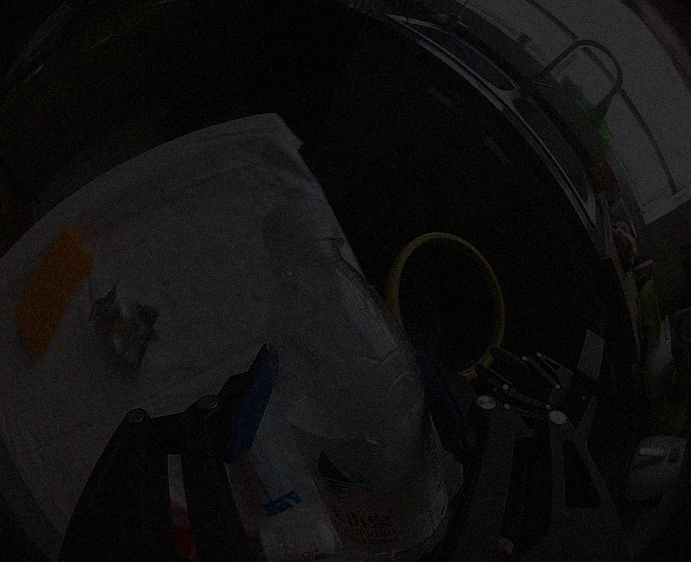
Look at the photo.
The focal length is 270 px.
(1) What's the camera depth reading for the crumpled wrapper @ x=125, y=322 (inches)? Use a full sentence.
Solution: The camera's distance to the crumpled wrapper @ x=125, y=322 comes out to 7.0 inches.
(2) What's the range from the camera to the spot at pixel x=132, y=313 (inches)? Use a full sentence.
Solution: The spot at pixel x=132, y=313 is at a depth of 7.3 inches.
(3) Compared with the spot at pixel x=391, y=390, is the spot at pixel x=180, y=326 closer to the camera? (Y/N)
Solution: N
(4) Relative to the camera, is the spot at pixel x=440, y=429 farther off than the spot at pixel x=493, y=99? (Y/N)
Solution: N
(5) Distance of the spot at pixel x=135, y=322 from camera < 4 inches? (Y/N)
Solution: N
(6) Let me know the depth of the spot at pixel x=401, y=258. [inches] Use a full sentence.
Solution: From where the picture was taken, the spot at pixel x=401, y=258 is about 14.3 inches away.
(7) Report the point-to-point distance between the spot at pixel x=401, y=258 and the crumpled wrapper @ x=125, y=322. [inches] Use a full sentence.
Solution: From the spot at pixel x=401, y=258 to the crumpled wrapper @ x=125, y=322 it is 13.4 inches.
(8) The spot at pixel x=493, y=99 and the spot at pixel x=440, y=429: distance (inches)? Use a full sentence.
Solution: Measured point to point, the spot at pixel x=493, y=99 and the spot at pixel x=440, y=429 are 25.6 inches apart.
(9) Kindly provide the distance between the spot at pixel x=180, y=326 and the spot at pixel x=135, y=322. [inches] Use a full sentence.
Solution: The 3D distance between the spot at pixel x=180, y=326 and the spot at pixel x=135, y=322 comes to 1.9 inches.
